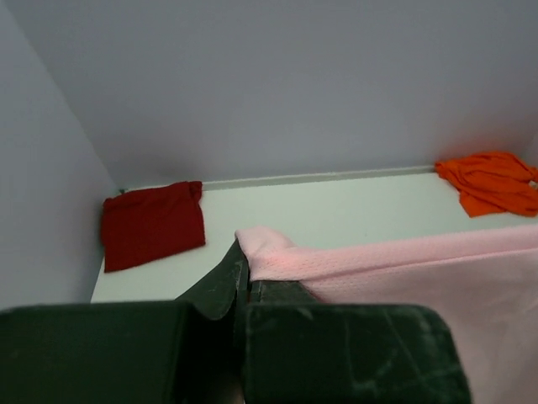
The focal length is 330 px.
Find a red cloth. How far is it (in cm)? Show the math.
Pixel: (148, 225)
Edge pixels: (101, 235), (202, 216)
Apparent span = √((202 − 101)² + (235 − 216)²) = 103 px
True span ≈ 24.8 cm
Distance = focal length × true span ÷ apparent span = 330 × 24.8 ÷ 103 = 79.5 cm
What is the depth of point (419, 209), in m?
0.852
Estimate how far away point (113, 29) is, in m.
0.626
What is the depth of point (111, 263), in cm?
76.8
